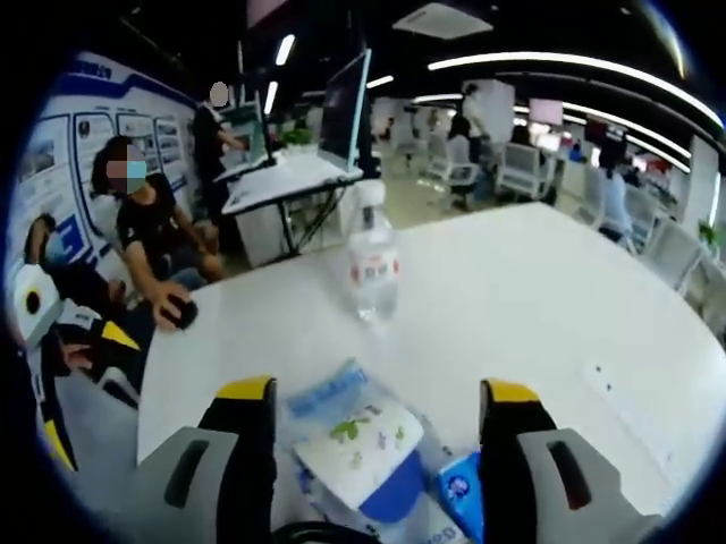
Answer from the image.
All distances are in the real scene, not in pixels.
Please compute the straight-line distance between point <425, 188> and point <186, 317>.
138.3 in

How far into the scene is point <425, 188>, counting from the camera?
132.3 in

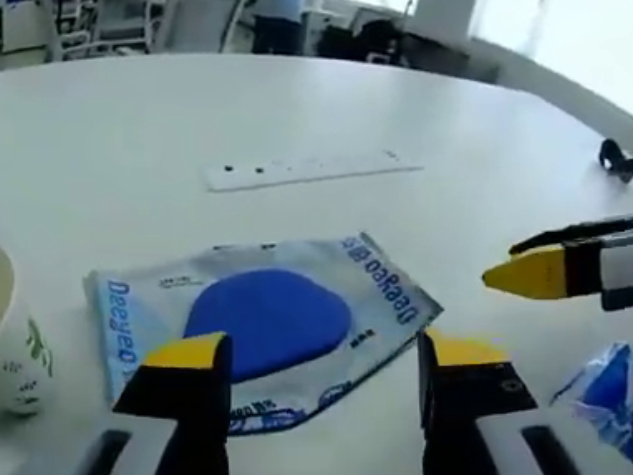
Please compute the straight-line distance between point <116, 364> and point <343, 459>.
5.3 in

How far into the scene is point <171, 353>, counting from the camera?
3.8 in

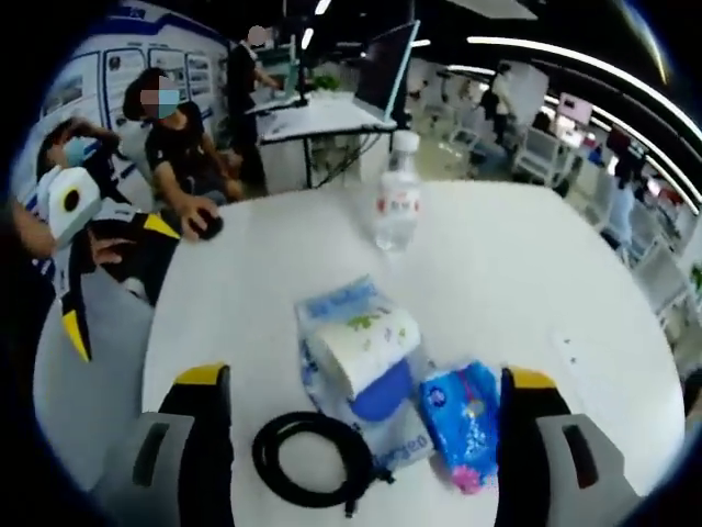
Please compute the straight-line distance between point <439, 195> and point <407, 164>.
10.6 in

How far into the scene is point <407, 164>, counting from the camera?
10.3 in

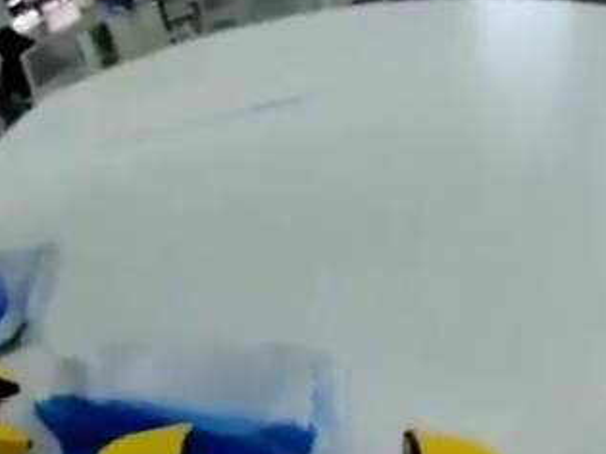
Please compute the straight-line distance between point <387, 137> and point <601, 378>.
10.2 in

How far into the scene is point <387, 137>, counting from the camera?
13.7 in

